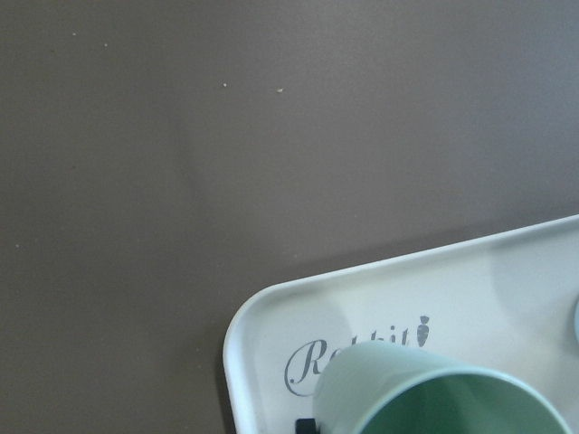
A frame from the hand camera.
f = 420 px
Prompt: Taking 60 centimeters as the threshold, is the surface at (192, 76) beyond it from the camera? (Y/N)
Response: N

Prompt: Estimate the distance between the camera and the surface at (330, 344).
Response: Roughly 23.0 centimeters.

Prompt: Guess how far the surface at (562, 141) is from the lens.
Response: I'd say 26.6 centimeters.

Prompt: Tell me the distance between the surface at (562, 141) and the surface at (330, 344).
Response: Around 19.4 centimeters.

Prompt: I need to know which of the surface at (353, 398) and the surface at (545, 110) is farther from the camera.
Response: I'd go with the surface at (545, 110).

